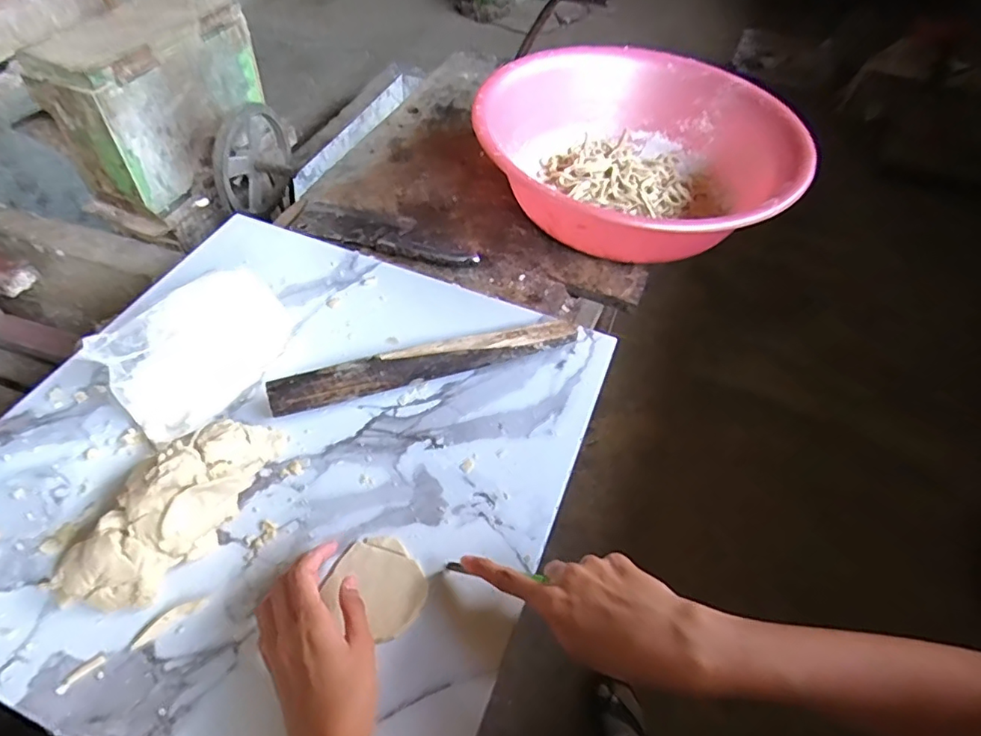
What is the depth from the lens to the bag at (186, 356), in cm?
51.5
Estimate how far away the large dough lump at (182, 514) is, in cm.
43.1
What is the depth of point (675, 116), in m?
0.661
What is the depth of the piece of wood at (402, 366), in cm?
54.6
